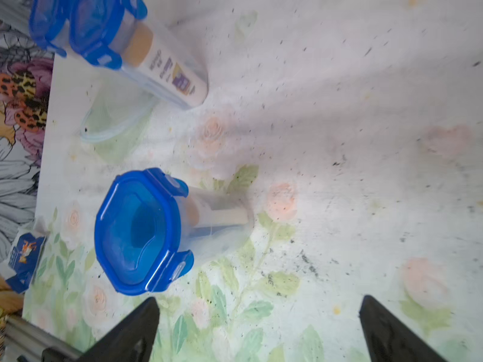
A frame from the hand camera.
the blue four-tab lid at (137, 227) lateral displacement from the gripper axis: Left: 9.5 centimetres.
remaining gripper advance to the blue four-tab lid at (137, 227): 6.6 centimetres.
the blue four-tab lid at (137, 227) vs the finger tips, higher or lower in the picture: Higher.
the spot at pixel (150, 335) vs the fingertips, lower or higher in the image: Lower.
